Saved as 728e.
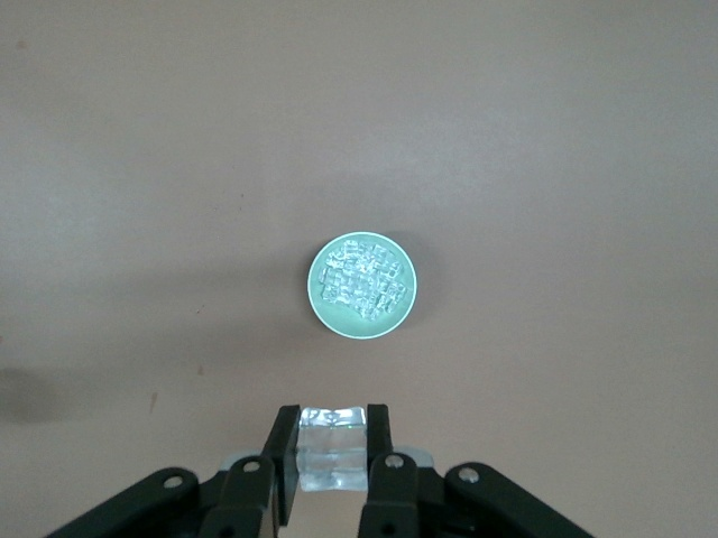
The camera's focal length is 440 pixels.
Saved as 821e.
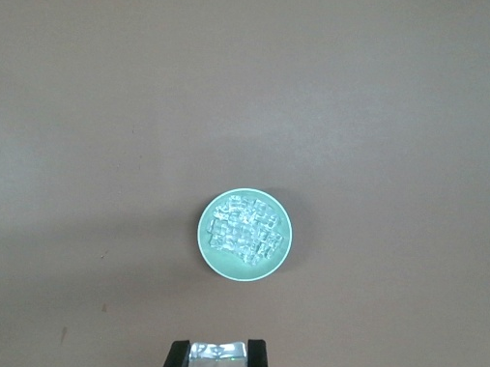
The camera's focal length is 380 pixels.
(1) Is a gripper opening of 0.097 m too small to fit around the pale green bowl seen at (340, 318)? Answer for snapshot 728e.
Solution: yes
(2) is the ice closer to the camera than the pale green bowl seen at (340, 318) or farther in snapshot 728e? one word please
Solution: closer
